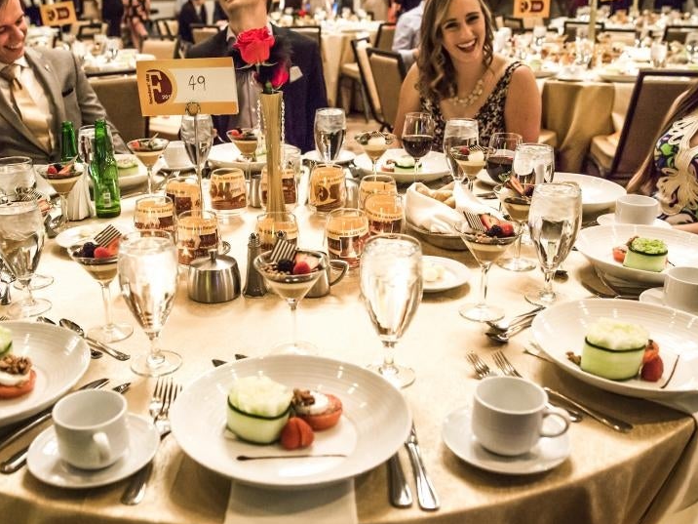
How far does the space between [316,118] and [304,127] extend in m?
1.45

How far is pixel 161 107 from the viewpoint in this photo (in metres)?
1.76

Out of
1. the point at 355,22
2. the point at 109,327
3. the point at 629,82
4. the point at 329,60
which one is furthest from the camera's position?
the point at 355,22

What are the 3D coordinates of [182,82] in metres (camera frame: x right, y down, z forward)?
(-0.41, -0.44, 1.74)

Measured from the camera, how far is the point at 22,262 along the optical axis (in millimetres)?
1359

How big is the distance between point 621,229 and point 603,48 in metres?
4.51

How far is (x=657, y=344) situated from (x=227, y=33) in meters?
2.87

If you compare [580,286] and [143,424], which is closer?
[143,424]

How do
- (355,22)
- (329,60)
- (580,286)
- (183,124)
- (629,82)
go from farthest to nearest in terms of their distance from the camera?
(355,22) → (329,60) → (629,82) → (183,124) → (580,286)

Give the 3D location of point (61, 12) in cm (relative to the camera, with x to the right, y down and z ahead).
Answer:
(-238, -207, 588)

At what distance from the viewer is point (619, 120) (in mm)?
4487

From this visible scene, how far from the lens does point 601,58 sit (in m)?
5.53

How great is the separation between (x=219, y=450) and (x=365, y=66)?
4.71 meters

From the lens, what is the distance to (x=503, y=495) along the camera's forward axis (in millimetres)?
936

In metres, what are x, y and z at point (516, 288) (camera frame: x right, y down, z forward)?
(0.36, 0.06, 1.58)

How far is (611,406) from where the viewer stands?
1.15 m

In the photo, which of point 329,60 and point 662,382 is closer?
point 662,382

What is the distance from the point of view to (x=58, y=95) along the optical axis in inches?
112

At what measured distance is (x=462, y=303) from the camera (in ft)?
4.86

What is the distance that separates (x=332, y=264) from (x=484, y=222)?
323 mm

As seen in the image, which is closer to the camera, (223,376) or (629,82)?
(223,376)

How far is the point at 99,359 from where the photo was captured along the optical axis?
4.07 feet

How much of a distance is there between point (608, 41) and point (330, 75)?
278 centimetres
